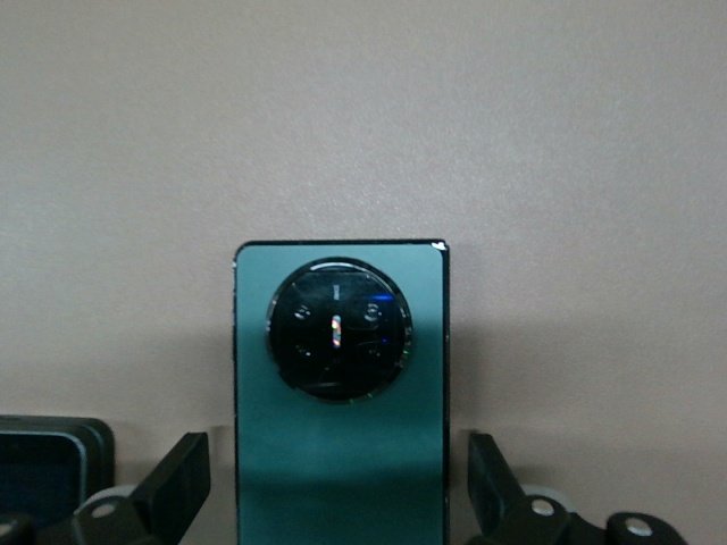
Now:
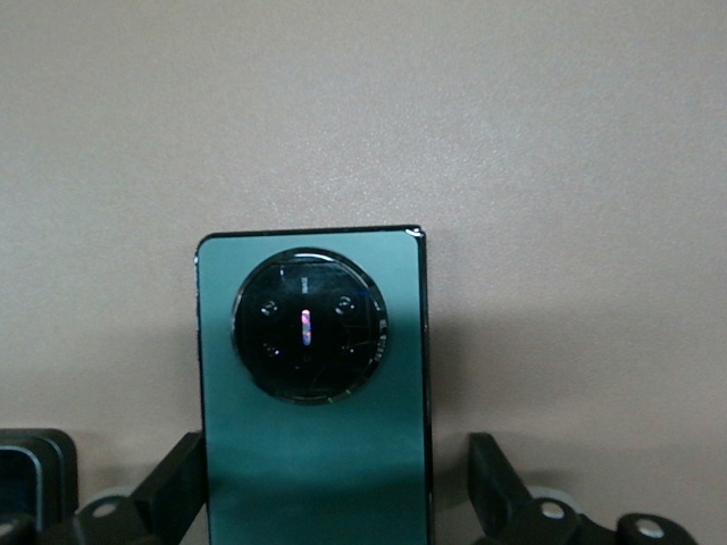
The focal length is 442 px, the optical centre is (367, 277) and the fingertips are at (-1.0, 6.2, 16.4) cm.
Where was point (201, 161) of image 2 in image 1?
[243, 172]
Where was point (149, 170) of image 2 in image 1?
[192, 178]
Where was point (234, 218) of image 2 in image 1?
[272, 227]
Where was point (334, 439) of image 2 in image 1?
[357, 437]
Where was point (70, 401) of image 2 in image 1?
[111, 393]
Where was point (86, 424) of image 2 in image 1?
[125, 415]
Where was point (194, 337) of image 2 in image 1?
[231, 337]
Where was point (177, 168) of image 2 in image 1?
[220, 177]
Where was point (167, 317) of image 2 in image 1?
[205, 317]
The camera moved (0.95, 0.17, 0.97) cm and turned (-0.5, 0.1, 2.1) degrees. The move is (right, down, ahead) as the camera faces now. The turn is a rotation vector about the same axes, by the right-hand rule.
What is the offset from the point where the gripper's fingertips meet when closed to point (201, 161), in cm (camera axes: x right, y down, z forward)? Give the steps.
In image 1: (243, 172)
Lens distortion: small
With the camera's turn undone = (243, 172) rotated by (0.5, -0.1, -2.1) degrees = (238, 173)
Disparity in x = 238 - 201 = 37 px
Pixels from centre = 238 - 367 = -129 px
Depth = (focal length * move right - pixels from centre * move ahead) / disparity = (442 * 0.95 - (-129) * 0.97) / 37 = (419.9 - (-125.13)) / 37 = 545.03 / 37 = 14.7 cm
Right of the camera = (x - centre x) * depth / focal length = (201 - 367) * 14.7 / 442 = -5.5 cm
Down from the camera = (y - centre y) * depth / focal length = (161 - 277) * 14.7 / 442 = -3.9 cm
Offset = (right, down, depth) - fingertips = (-5.5, -3.9, 14.7) - (-1.0, 6.2, 16.4) = (-4.5, -10.1, -1.7) cm
Between the fingers? no
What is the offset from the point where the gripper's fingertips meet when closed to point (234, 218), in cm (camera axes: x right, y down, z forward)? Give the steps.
In image 1: (272, 227)
Lens distortion: small
With the camera's turn undone = (272, 227) rotated by (0.5, -0.1, -2.1) degrees = (269, 227)
Disparity in x = 269 - 234 = 35 px
Pixels from centre = 269 - 367 = -98 px
Depth = (focal length * move right - pixels from centre * move ahead) / disparity = (442 * 0.95 - (-98) * 0.97) / 35 = (419.9 - (-95.06)) / 35 = 514.96 / 35 = 14.7 cm
Right of the camera = (x - centre x) * depth / focal length = (234 - 367) * 14.7 / 442 = -4.4 cm
Down from the camera = (y - centre y) * depth / focal length = (218 - 277) * 14.7 / 442 = -2.0 cm
Offset = (right, down, depth) - fingertips = (-4.4, -2.0, 14.7) - (-1.0, 6.2, 16.4) = (-3.4, -8.2, -1.7) cm
Between the fingers? no
